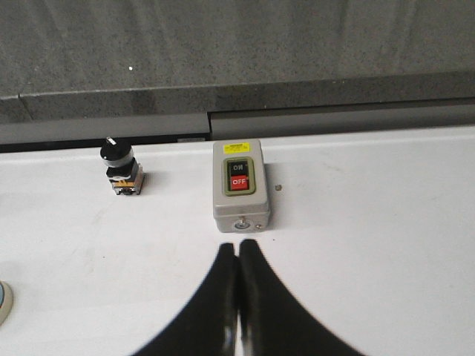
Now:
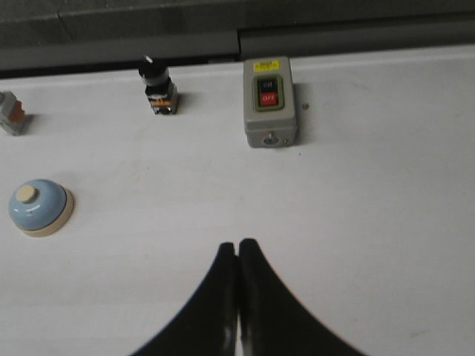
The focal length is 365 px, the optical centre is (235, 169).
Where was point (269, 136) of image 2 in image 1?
[240, 221]
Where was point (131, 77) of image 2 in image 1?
[95, 155]
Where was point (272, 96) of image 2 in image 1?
[242, 179]
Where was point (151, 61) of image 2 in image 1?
[114, 143]
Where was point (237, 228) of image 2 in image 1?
hidden
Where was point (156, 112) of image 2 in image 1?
[118, 193]
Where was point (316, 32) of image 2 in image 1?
[286, 114]
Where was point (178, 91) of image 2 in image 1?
[144, 171]
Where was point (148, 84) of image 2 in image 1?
[109, 165]
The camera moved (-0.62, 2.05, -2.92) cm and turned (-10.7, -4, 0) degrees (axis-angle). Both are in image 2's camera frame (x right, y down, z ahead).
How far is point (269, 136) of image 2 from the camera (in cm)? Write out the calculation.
Match in image 1: (240, 221)
Lens distortion: small
Without the rotation = (240, 221) rotated by (10.7, 4, 0) degrees = (265, 153)
Disparity in y = 153 - 136 = 17 px
Pixels from centre = 153 - 169 = -16 px
Depth = (focal length × move down - pixels from centre × move ahead) / disparity = (365 × 2.05 - (-16) × (-2.92)) / 17 = (748.25 - 46.72) / 17 = 701.53 / 17 = 41.3 cm
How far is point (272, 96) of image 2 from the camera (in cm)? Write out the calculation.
Match in image 1: (242, 179)
Lens distortion: small
Without the rotation = (242, 179) rotated by (10.7, 4, 0) degrees = (268, 110)
Disparity in y = 110 - 96 = 14 px
Pixels from centre = 110 - 169 = -59 px
Depth = (focal length × move down - pixels from centre × move ahead) / disparity = (365 × 2.05 - (-59) × (-2.92)) / 14 = (748.25 - 172.28) / 14 = 575.97 / 14 = 41.1 cm
